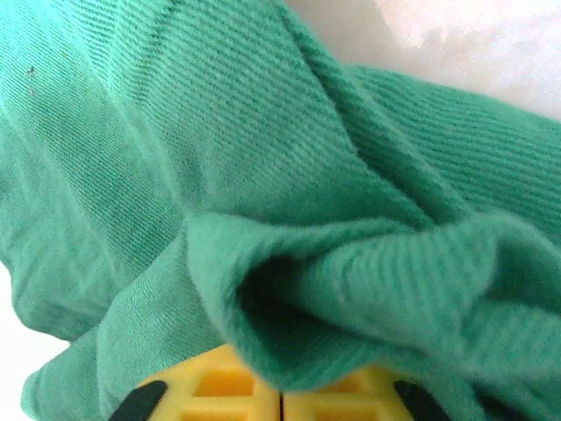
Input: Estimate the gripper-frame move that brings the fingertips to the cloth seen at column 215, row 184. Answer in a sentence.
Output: The fingertips need to go 1.8 cm to the left, 4.0 cm up and 1.7 cm forward.
